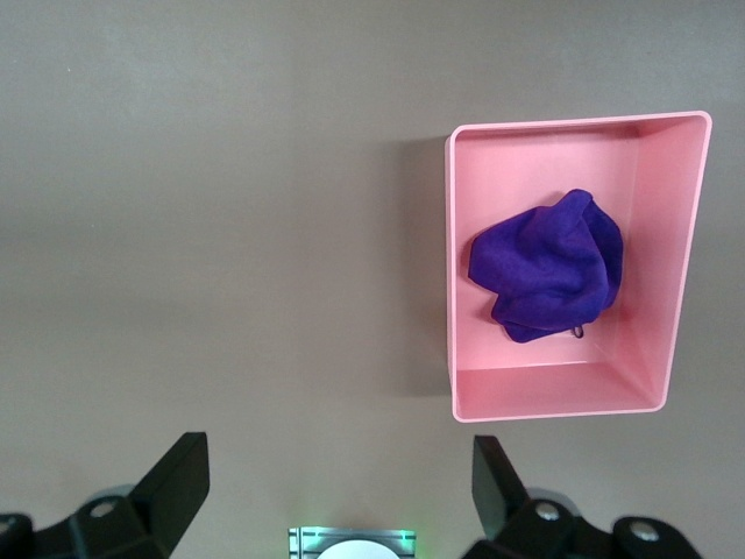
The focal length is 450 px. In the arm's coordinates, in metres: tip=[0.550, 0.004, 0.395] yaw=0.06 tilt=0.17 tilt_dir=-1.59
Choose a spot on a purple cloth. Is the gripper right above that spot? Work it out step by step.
Purple cloth: at (552, 261)
Spot straight below the gripper: (367, 236)
Offset right in the image ~ 0.210 m
Offset up in the image ~ -0.024 m
Image right, in the arm's axes = (cos(yaw), sin(yaw)) = (cos(0.06), sin(0.06)) = (0.998, 0.060)
Image up, in the arm's axes = (-sin(yaw), cos(yaw)) = (-0.060, 0.998)
Move = offset right * image right + offset up * image up = 0.210 * (0.998, 0.060) + (-0.024) * (-0.060, 0.998) = (0.211, -0.011) m
New position = tip + move = (0.550, 0.004) + (0.211, -0.011) = (0.761, -0.007) m
Distance to move = sqrt(0.211**2 + (-0.011)**2) = 0.211 m
Lined up (within 0.02 m)? 0.211 >= 0.02, so no
